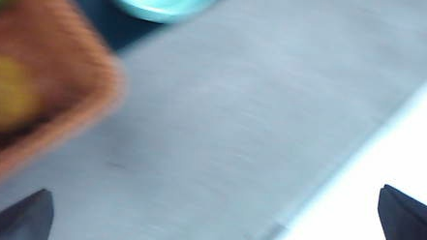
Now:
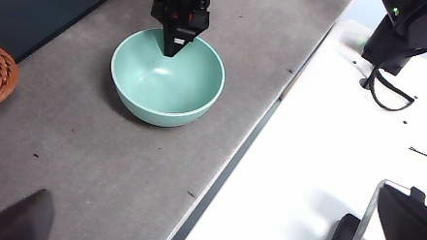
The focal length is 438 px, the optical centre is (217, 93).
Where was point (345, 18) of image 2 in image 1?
out of view
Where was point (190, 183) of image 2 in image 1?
[259, 231]
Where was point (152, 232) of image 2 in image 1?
out of view
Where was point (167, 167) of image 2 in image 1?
[240, 209]
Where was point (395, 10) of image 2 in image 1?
out of view
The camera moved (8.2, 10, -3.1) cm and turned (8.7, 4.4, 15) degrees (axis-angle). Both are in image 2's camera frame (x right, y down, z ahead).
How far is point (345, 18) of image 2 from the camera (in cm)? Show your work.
Same point in image 1: out of view, so can't triangulate
Depth by eye ~ 65.5 cm
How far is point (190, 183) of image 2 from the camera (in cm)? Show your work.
Same point in image 1: (259, 231)
Lens distortion: small
Corrected for the turn = (259, 231) rotated by (-8.7, -4.4, -15) degrees = (272, 294)
Shift in y = 294 - 183 = 111 px
Pixels from centre = 294 - 93 = 201 px
Depth = (focal length * move down - pixels from centre * move ahead) / shift = (438 * 10 - 201 * (-3.1)) / 111 = (4380 - (-623.1)) / 111 = 5003.1 / 111 = 45.1 cm
